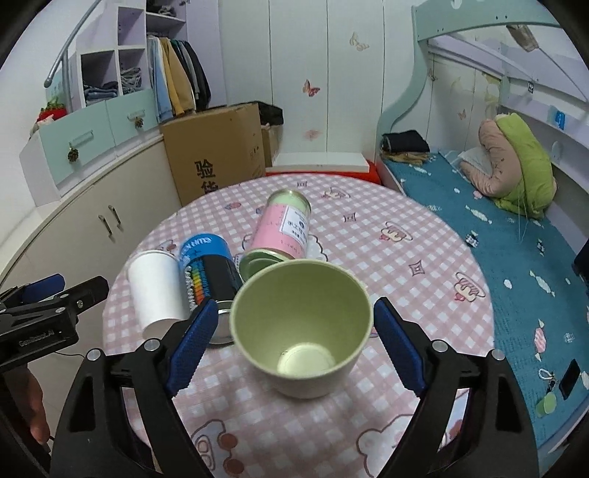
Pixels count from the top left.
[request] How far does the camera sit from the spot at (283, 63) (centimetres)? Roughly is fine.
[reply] 123 centimetres.
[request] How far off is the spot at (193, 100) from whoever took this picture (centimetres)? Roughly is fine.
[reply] 109 centimetres.
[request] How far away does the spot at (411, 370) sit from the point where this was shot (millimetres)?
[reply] 62 millimetres.
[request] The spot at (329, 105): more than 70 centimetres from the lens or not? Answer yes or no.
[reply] Yes.
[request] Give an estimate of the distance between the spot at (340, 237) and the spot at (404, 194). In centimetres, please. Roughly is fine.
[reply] 91 centimetres.
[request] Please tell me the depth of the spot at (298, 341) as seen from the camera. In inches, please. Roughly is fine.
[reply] 7 inches.
